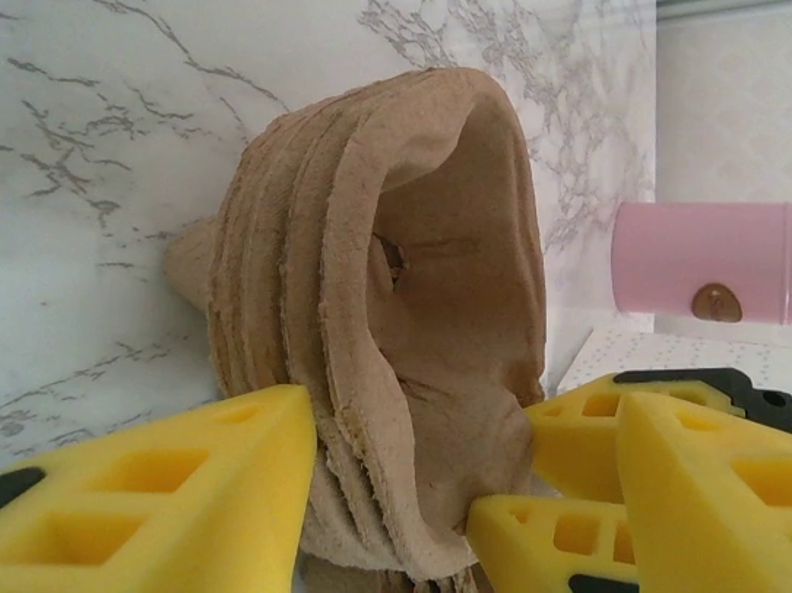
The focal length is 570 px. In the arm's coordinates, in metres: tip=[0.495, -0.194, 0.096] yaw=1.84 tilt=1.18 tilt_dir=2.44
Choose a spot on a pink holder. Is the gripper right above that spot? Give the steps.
Pink holder: at (696, 260)
Where the gripper would land: (402, 408)
Offset right in the picture ≈ 0.423 m
Offset up in the picture ≈ 0.026 m
Picture right, in the arm's axes = (cos(yaw), sin(yaw)) = (cos(1.84), sin(1.84)) = (-0.266, 0.964)
Picture up, in the arm's axes = (-sin(yaw), cos(yaw)) = (-0.964, -0.266)
Move = offset right · picture right + offset up · picture up = 0.423 · (-0.266, 0.964) + 0.026 · (-0.964, -0.266) = (-0.138, 0.401) m
Goal = tip + move = (0.495, -0.194) + (-0.138, 0.401) = (0.357, 0.207) m
Length of the move = √((-0.138)² + 0.401²) = 0.424 m
Lined up (within 0.02 m)? 0.424 ≥ 0.02, so no
